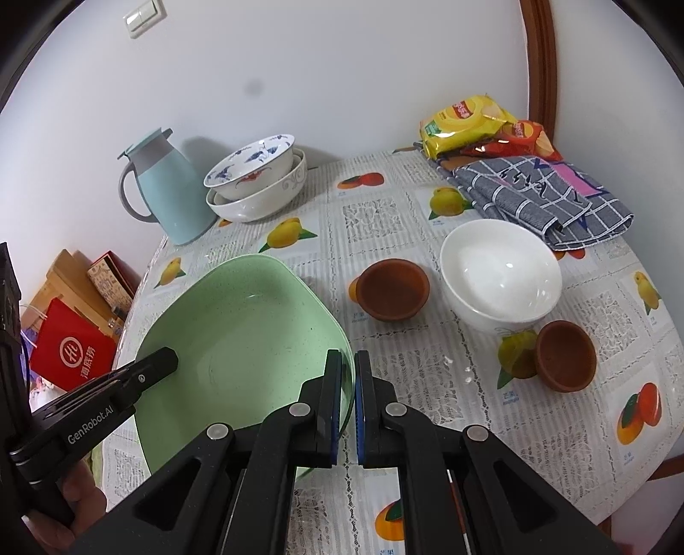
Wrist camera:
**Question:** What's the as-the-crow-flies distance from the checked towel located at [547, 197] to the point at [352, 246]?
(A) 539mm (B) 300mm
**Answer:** (B) 300mm

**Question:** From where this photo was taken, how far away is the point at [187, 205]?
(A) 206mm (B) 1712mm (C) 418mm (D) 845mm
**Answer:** (C) 418mm

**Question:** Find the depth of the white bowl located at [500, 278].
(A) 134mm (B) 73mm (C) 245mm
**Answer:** (C) 245mm

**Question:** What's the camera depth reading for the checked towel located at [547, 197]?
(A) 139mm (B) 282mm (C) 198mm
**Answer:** (B) 282mm

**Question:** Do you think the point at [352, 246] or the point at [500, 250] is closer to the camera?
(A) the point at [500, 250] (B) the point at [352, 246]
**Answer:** (A) the point at [500, 250]

